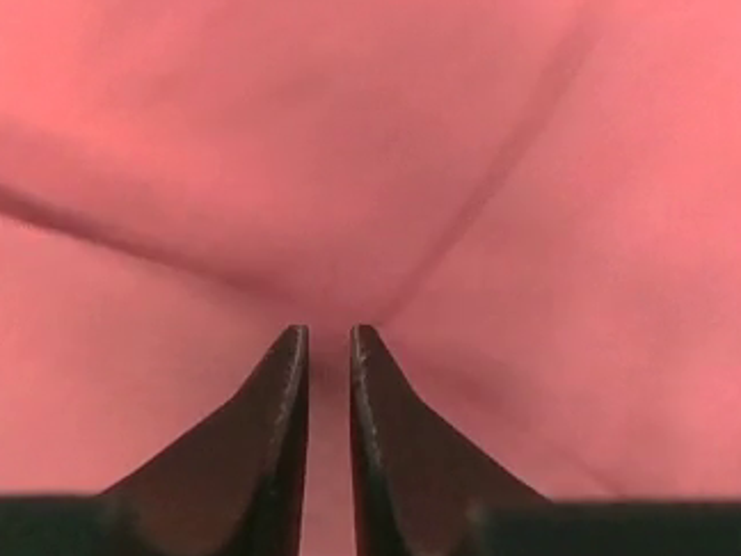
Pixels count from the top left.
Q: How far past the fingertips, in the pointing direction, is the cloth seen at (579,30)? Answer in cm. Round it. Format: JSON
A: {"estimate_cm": 6}
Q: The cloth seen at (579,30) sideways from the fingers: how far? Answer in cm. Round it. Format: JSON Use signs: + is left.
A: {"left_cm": -5}
